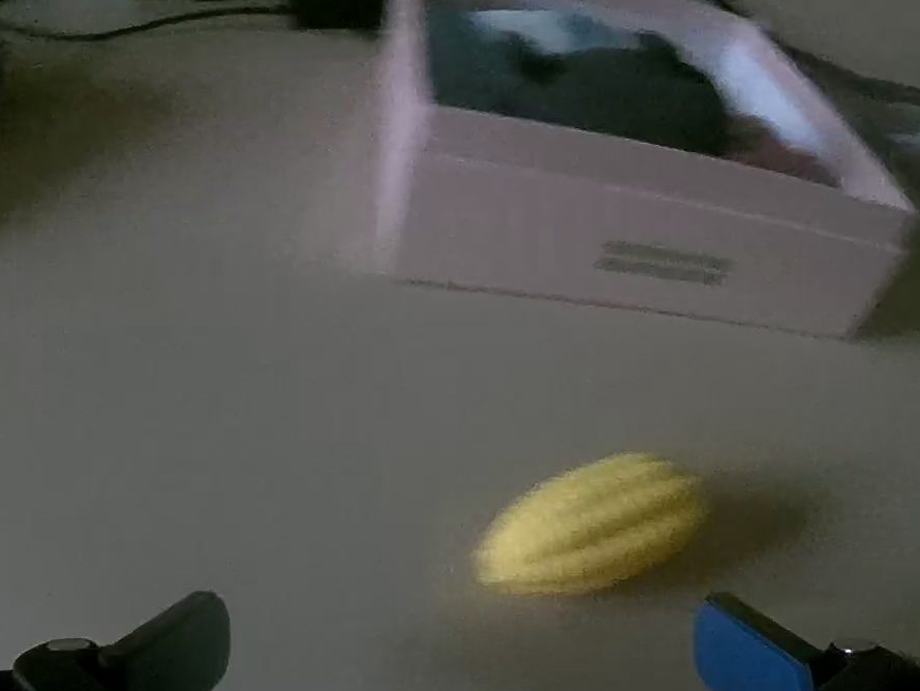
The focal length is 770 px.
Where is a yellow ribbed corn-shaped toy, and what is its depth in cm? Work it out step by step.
Location: (596, 526)
Opposite edges: (566, 474), (610, 584)
Size in the image = √((610 - 566)² + (584 - 474)²) = 118 px
True size ≈ 3.0 cm
Depth = focal length × true size / size in the image = 770 × 3.0 / 118 = 19.6 cm
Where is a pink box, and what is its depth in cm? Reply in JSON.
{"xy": [482, 199], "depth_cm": 24.2}
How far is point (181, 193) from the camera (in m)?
0.275
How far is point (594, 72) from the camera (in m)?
0.243
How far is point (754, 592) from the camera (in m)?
0.211
